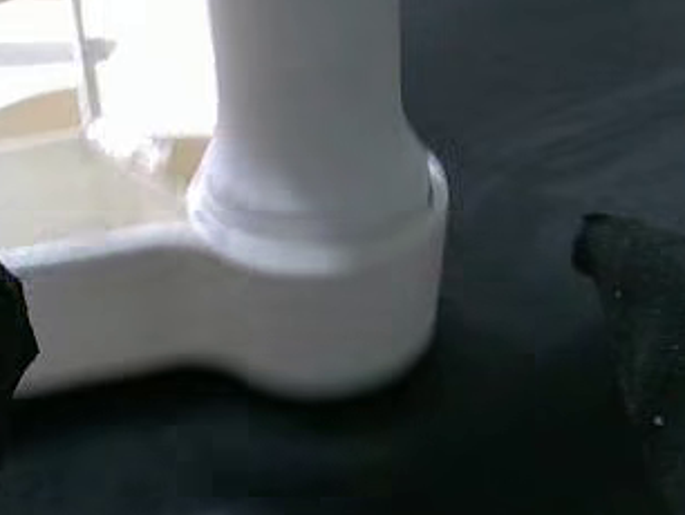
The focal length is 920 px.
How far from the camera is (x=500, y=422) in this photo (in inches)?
7.99

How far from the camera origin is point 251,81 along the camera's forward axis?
16.2cm

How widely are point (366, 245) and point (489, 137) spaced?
13.8 cm

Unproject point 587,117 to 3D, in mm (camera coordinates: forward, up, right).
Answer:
(320, 49, 84)

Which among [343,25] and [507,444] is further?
[507,444]

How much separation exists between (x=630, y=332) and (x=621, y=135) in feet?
0.74

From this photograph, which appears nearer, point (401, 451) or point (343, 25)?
point (343, 25)

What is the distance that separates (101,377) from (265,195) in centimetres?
5.8

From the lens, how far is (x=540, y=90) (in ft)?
1.11

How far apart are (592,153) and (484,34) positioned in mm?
107

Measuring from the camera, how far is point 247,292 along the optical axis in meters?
0.18

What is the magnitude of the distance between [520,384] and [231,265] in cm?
7.3

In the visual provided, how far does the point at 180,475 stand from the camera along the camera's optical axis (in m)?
0.19

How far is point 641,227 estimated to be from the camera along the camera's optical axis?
100mm

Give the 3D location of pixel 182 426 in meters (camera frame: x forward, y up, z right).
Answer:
(0.196, -0.036, -0.035)

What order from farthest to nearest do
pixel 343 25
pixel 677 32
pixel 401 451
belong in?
pixel 677 32 > pixel 401 451 > pixel 343 25

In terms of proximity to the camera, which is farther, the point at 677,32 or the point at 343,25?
the point at 677,32

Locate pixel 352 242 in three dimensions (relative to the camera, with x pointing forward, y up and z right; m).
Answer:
(0.180, 0.003, 0.002)

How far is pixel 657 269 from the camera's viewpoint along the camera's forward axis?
0.09 meters

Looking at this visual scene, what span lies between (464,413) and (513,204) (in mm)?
86

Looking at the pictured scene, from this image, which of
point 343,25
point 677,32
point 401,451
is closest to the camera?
point 343,25

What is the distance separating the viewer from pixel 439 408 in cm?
20.3

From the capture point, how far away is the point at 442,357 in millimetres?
215
